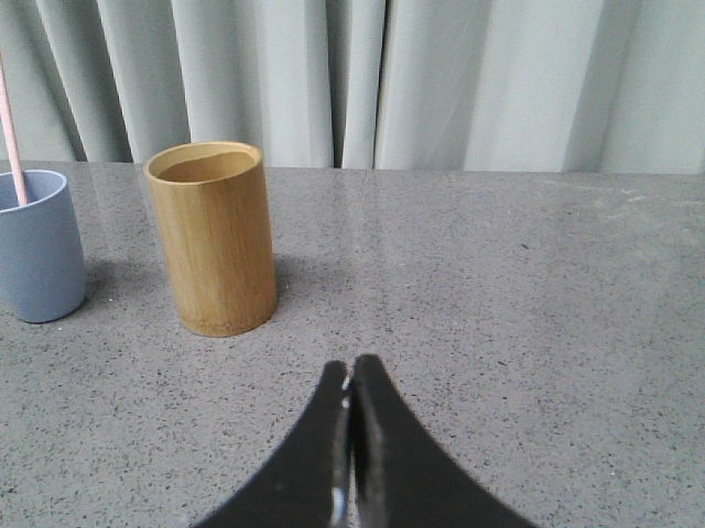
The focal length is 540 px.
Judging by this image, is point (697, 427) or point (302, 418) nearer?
point (302, 418)

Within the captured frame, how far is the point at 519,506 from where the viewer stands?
11.47 inches

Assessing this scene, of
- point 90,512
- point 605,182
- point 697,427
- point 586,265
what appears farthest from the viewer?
point 605,182

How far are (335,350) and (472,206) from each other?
0.28m

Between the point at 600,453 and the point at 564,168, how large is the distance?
1.453ft

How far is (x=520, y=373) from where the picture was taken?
14.85 inches

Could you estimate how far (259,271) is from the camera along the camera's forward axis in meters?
0.40

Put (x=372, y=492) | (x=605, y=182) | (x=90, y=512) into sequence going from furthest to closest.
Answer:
(x=605, y=182)
(x=90, y=512)
(x=372, y=492)

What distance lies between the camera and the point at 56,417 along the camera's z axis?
1.151 ft

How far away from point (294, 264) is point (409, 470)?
1.435 ft

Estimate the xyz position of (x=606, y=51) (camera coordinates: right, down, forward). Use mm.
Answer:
(291, -226, 618)

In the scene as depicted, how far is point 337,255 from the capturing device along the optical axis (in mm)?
518

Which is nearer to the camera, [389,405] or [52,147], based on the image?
[389,405]

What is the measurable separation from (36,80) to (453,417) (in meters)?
0.66

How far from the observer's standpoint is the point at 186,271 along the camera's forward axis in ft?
1.26

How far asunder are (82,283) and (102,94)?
37.4 cm

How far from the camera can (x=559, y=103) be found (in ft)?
2.11

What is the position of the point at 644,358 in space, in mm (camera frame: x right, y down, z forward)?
(210, 76, 388)

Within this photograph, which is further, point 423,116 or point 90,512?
point 423,116

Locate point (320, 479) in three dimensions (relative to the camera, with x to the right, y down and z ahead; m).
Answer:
(-0.004, 0.029, 0.070)

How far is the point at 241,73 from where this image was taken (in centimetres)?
69.0

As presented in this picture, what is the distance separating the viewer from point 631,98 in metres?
0.66

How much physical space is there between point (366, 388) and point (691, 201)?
632 millimetres
